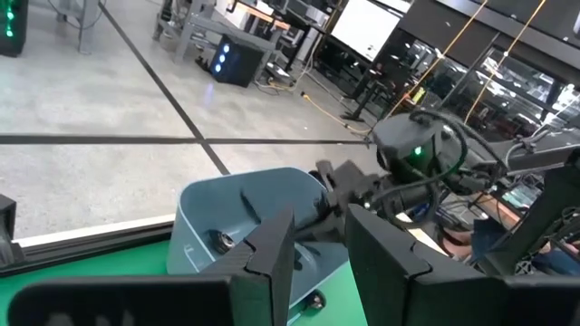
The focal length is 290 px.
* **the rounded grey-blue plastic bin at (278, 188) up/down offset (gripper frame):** down 6.4 in
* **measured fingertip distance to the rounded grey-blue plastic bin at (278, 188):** 16.5 in
